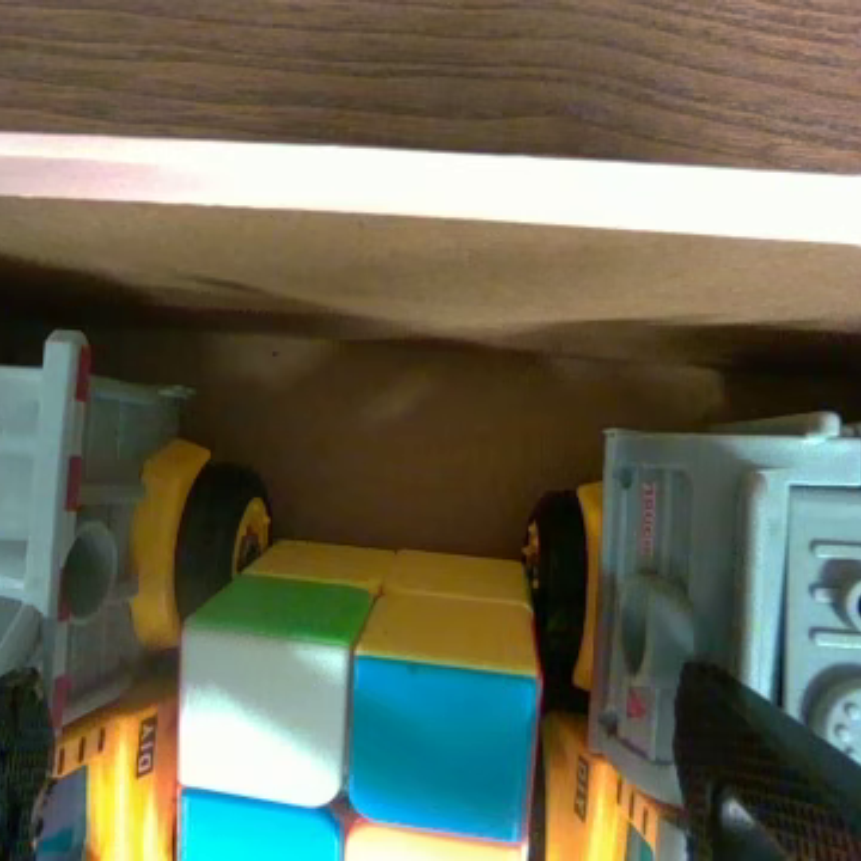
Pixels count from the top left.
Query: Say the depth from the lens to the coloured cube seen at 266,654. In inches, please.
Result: Roughly 4.3 inches.
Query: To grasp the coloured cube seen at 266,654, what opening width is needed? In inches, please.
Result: Around 0.9 inches across.
